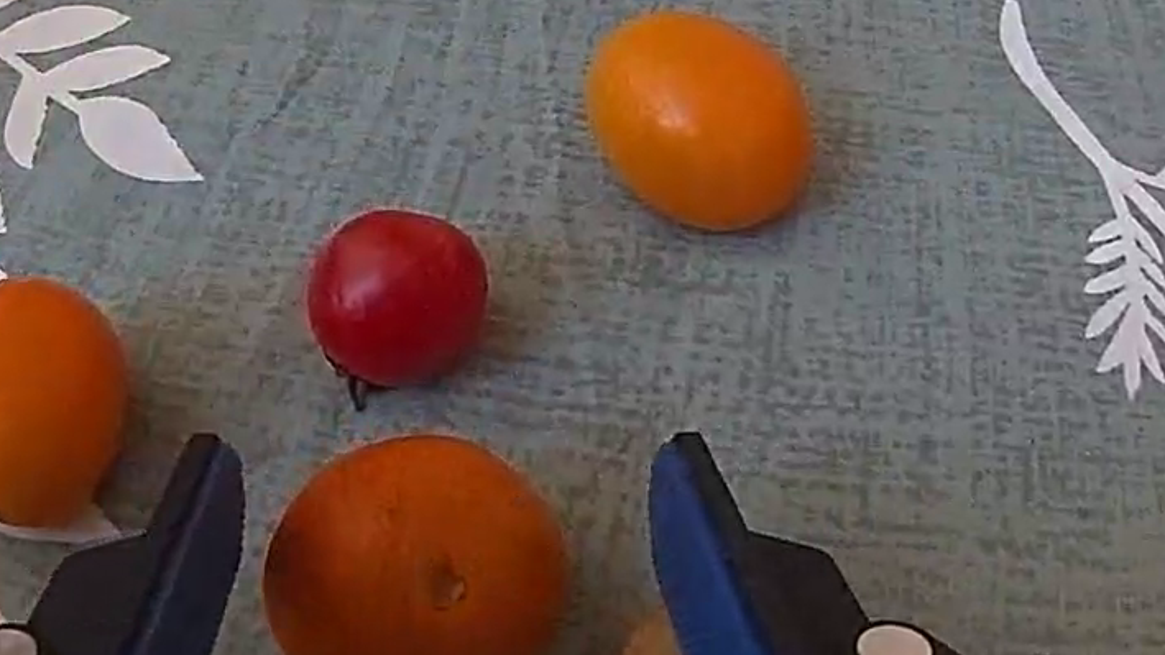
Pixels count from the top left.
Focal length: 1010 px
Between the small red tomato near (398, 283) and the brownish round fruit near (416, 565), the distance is 2.0 in.
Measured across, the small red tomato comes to 1.1 in.
